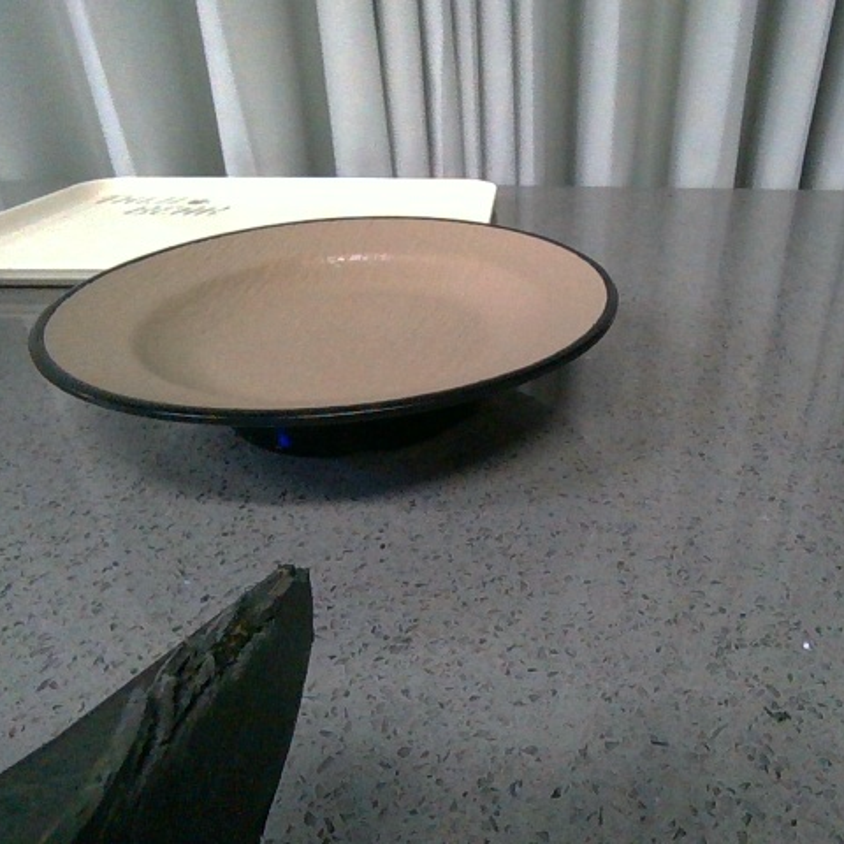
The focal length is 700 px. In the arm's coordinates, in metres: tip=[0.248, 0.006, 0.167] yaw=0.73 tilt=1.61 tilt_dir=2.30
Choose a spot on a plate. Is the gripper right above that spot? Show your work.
Plate: pixel (327, 312)
Going straight down, the gripper lands: below the image
Gap right in the image ≈ -0.105 m
Gap up in the image ≈ 0.251 m
Image right, in the arm's axes = (cos(yaw), sin(yaw)) = (cos(0.73), sin(0.73)) = (0.745, 0.667)
Image up, in the arm's axes = (-sin(yaw), cos(yaw)) = (-0.667, 0.745)
Move = gap right * image right + gap up * image up = -0.105 * (0.745, 0.667) + 0.251 * (-0.667, 0.745) = (-0.246, 0.117) m
Goal = tip + move = (0.248, 0.006) + (-0.246, 0.117) = (0.002, 0.123) m
Length of the move = sqrt((-0.246)^2 + 0.117^2) = 0.272 m
Lined up (within 0.02 m)? 0.272 >= 0.02, so no
